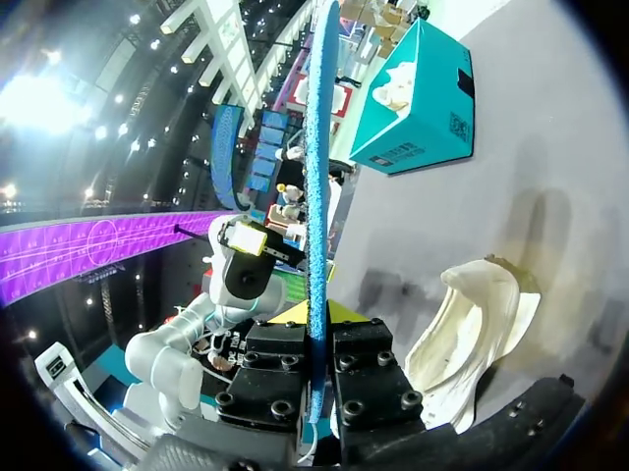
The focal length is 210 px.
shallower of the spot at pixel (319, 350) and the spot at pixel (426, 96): the spot at pixel (319, 350)
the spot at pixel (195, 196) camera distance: 22.3 ft
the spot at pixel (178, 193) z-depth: 19.5 ft
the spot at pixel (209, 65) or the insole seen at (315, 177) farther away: the spot at pixel (209, 65)
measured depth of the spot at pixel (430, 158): 1.2 ft
